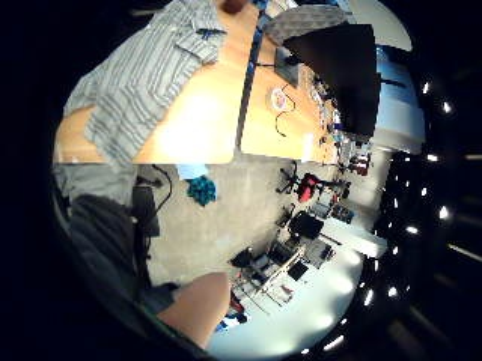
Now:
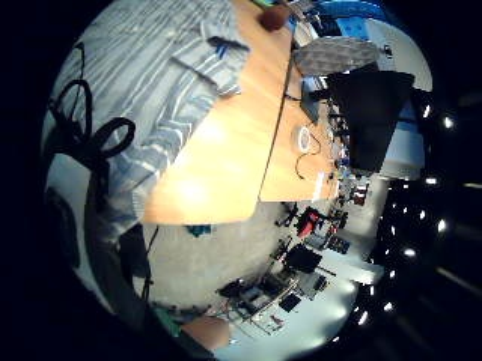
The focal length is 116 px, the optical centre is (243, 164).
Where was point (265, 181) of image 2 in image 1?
[244, 135]
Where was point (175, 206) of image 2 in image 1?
[171, 149]
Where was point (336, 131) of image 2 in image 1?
[324, 95]
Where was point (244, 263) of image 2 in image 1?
[252, 231]
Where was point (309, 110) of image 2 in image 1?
[284, 74]
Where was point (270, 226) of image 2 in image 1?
[272, 193]
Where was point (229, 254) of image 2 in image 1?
[236, 222]
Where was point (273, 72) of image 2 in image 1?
[236, 46]
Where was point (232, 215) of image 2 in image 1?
[214, 157]
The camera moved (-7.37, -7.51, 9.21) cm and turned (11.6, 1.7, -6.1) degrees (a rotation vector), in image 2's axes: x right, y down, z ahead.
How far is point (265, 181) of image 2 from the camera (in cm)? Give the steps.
Match in image 1: (244, 135)
Lens distortion: small
Corrected for the turn = (244, 135) rotated by (-11.6, -1.7, 6.1) degrees = (242, 159)
Parallax in x = 242 − 265 = -23 px
Pixels from centre = 242 − 243 = -1 px
Depth = (focal length × move right − pixels from centre × move ahead) ÷ parallax = (116 × (-7.37) − (-1) × 9.21) ÷ (-23) = (-854.92 − (-9.21)) ÷ (-23) = -845.71 ÷ (-23) = 36.8 cm
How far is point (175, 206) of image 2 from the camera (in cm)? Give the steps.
Match in image 1: (171, 149)
Lens distortion: too large to triangulate
Depth ≈ 17.0 cm
